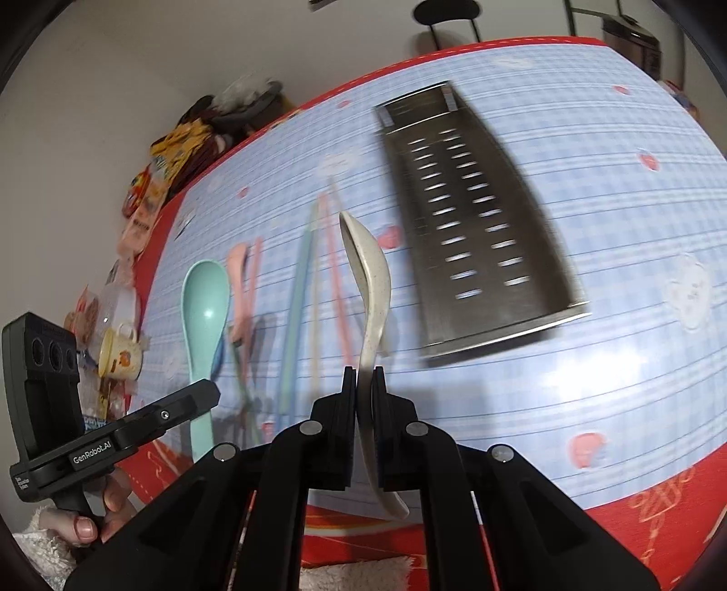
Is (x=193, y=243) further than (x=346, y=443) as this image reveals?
Yes

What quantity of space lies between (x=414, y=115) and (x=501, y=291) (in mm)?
239

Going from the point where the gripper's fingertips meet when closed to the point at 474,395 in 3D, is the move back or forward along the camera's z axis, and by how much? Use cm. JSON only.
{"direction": "forward", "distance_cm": 3.8}

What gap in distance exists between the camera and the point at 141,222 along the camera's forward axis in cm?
65.8

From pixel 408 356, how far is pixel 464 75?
39.8 cm

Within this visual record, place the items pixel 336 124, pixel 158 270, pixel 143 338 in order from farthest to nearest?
pixel 158 270
pixel 143 338
pixel 336 124

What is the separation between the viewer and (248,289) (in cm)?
31.3

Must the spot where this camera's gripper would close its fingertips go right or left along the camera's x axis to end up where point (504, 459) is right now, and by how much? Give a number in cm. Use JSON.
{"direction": "right", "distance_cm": 3.9}

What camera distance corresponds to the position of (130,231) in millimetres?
627

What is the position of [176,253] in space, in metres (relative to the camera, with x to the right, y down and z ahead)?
(-0.390, -0.102, 0.489)

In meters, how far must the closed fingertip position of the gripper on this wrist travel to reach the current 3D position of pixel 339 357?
0.098

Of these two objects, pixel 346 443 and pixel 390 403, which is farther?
pixel 390 403

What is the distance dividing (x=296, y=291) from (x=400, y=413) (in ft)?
0.670

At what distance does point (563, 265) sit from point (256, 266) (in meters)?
0.311

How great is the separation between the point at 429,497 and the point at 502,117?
0.339 metres

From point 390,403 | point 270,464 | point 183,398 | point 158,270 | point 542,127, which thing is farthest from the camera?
point 158,270

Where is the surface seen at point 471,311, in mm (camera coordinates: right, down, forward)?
(78, 6, 188)

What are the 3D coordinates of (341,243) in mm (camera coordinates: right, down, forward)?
(-20, -58, 269)

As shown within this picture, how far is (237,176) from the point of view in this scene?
0.468 metres

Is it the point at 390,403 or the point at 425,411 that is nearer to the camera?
the point at 390,403

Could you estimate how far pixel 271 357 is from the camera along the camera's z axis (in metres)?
0.260

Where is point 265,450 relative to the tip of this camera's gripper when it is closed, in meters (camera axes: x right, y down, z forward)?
(-0.031, 0.009, -0.055)

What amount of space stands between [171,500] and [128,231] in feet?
3.056

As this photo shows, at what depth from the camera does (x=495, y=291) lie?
18.4 centimetres

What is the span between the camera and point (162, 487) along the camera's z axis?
28.5 cm

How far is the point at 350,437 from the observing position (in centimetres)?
8.0

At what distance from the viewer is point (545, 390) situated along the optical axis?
0.145 meters
